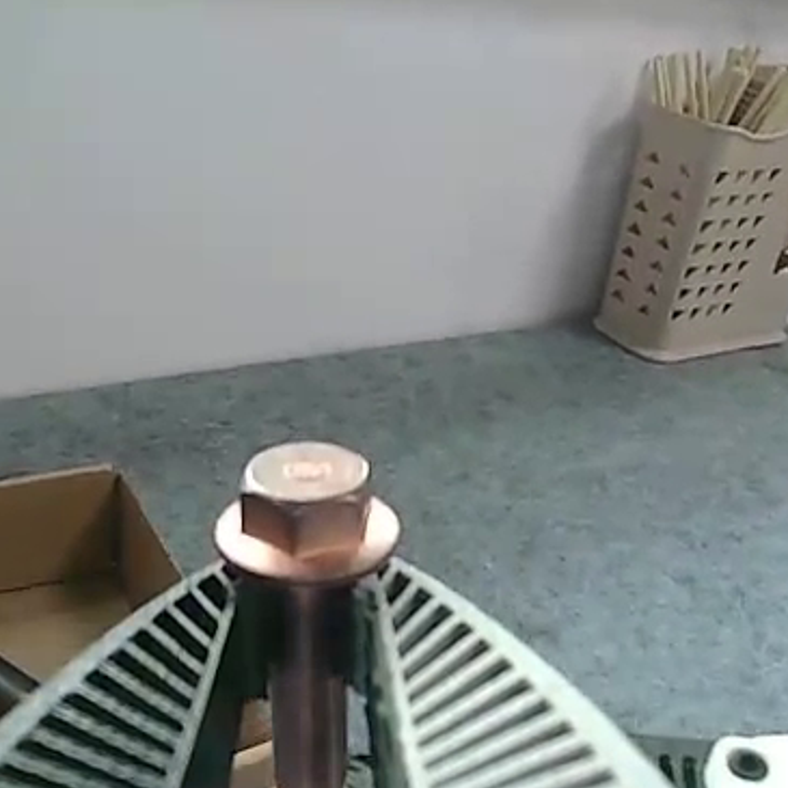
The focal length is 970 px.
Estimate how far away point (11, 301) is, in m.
0.483
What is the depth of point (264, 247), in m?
0.540
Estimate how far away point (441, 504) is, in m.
0.478
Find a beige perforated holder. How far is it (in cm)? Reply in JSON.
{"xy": [726, 208], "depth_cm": 59.6}
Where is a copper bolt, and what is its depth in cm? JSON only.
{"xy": [305, 527], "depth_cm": 11.4}
